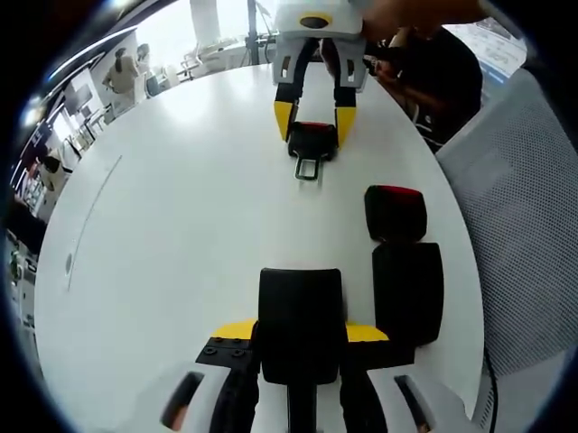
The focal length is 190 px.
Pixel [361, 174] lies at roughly 7 inches from the camera.
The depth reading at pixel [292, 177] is 7 inches.
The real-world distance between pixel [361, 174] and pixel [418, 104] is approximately 26 inches.
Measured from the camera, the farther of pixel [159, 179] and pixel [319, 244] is pixel [159, 179].
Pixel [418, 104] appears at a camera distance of 20 inches.
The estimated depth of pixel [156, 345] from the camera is 4 inches.
